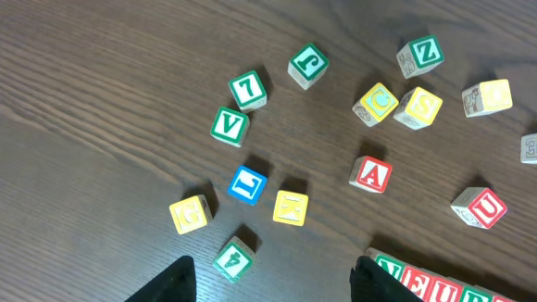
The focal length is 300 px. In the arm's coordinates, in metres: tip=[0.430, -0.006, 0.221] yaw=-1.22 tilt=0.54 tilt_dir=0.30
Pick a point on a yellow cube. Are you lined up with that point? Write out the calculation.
Yellow cube: pixel (289, 209)
Where the gripper would land: (263, 215)
Offset right in the image ≈ 0.024 m
Offset up in the image ≈ 0.008 m
Image right, in the arm's axes = (cos(yaw), sin(yaw)) = (cos(-1.22), sin(-1.22)) = (0.344, -0.939)
Image up, in the arm's axes = (-sin(yaw), cos(yaw)) = (0.939, 0.344)
Move = offset right × image right + offset up × image up = 0.024 × (0.344, -0.939) + 0.008 × (0.939, 0.344) = (0.016, -0.020) m
Target = tip + move = (0.430, -0.006) + (0.016, -0.020) = (0.446, -0.026) m
Distance to move = √(0.016² + (-0.020)²) = 0.026 m
Lined up (within 0.02 m)? 0.026 ≥ 0.02, so no
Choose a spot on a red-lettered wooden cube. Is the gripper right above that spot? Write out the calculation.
Red-lettered wooden cube: pixel (371, 171)
Where the gripper would land: (263, 215)
Offset right in the image ≈ 0.105 m
Offset up in the image ≈ 0.046 m
Image right, in the arm's axes = (cos(yaw), sin(yaw)) = (cos(-1.22), sin(-1.22)) = (0.344, -0.939)
Image up, in the arm's axes = (-sin(yaw), cos(yaw)) = (0.939, 0.344)
Move = offset right × image right + offset up × image up = 0.105 × (0.344, -0.939) + 0.046 × (0.939, 0.344) = (0.079, -0.083) m
Target = tip + move = (0.430, -0.006) + (0.079, -0.083) = (0.509, -0.089) m
Distance to move = √(0.079² + (-0.083)²) = 0.115 m
Lined up (within 0.02 m)? 0.115 ≥ 0.02, so no
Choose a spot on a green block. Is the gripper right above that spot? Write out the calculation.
Green block: pixel (476, 300)
Where the gripper would land: (263, 215)
Offset right in the image ≈ 0.207 m
Offset up in the image ≈ -0.079 m
Image right, in the arm's axes = (cos(yaw), sin(yaw)) = (cos(-1.22), sin(-1.22)) = (0.344, -0.939)
Image up, in the arm's axes = (-sin(yaw), cos(yaw)) = (0.939, 0.344)
Move = offset right × image right + offset up × image up = 0.207 × (0.344, -0.939) + (-0.079) × (0.939, 0.344) = (-0.003, -0.222) m
Target = tip + move = (0.430, -0.006) + (-0.003, -0.222) = (0.427, -0.228) m
Distance to move = √((-0.003)² + (-0.222)²) = 0.222 m
Lined up (within 0.02 m)? 0.222 ≥ 0.02, so no
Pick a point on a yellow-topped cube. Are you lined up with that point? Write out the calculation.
Yellow-topped cube: pixel (377, 103)
Where the gripper would land: (263, 215)
Offset right in the image ≈ 0.111 m
Offset up in the image ≈ 0.114 m
Image right, in the arm's axes = (cos(yaw), sin(yaw)) = (cos(-1.22), sin(-1.22)) = (0.344, -0.939)
Image up, in the arm's axes = (-sin(yaw), cos(yaw)) = (0.939, 0.344)
Move = offset right × image right + offset up × image up = 0.111 × (0.344, -0.939) + 0.114 × (0.939, 0.344) = (0.145, -0.065) m
Target = tip + move = (0.430, -0.006) + (0.145, -0.065) = (0.575, -0.071) m
Distance to move = √(0.145² + (-0.065)²) = 0.159 m
Lined up (within 0.02 m)? 0.159 ≥ 0.02, so no
